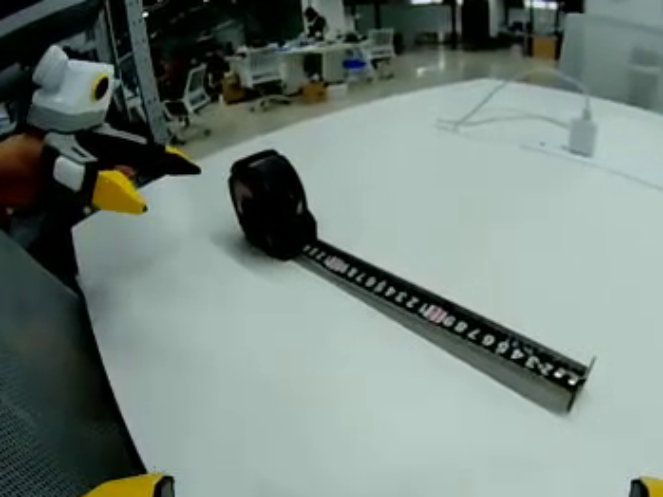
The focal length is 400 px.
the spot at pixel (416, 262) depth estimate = 12 inches
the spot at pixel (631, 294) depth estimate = 9 inches
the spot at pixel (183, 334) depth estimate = 11 inches
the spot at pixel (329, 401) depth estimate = 8 inches
